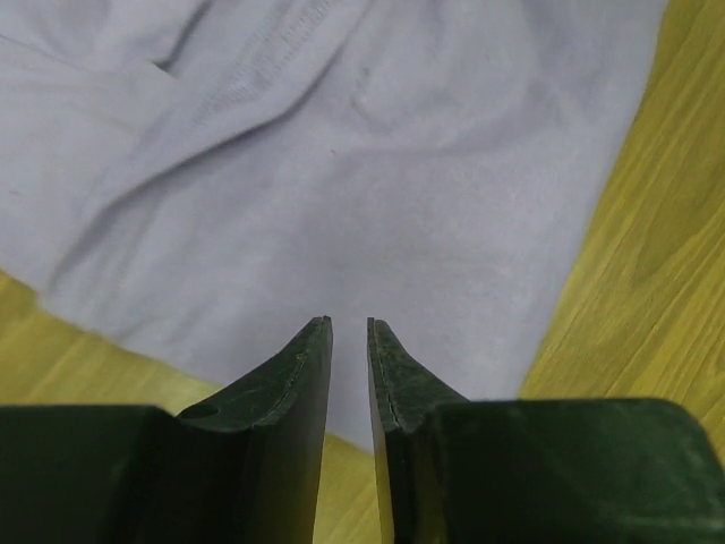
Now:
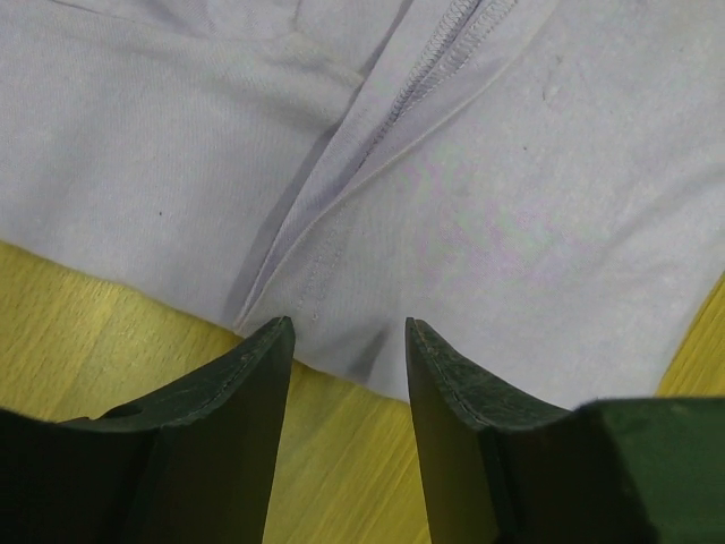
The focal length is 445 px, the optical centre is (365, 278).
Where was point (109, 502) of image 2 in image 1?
on the gripper
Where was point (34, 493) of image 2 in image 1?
on the gripper
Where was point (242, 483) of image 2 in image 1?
on the gripper
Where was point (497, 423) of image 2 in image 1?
on the gripper
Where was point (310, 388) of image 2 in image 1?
out of view
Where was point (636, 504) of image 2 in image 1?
on the gripper
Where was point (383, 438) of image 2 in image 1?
out of view
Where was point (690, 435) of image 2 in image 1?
on the gripper
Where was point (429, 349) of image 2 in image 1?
on the gripper
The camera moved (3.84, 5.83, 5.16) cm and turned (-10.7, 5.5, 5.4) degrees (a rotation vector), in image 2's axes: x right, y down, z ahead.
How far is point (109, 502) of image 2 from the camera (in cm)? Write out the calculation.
Match in image 1: it moves with the camera, so can't triangulate
Depth: about 5.1 cm
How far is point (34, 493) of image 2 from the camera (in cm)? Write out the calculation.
Match in image 1: it moves with the camera, so can't triangulate
Depth: about 4.0 cm
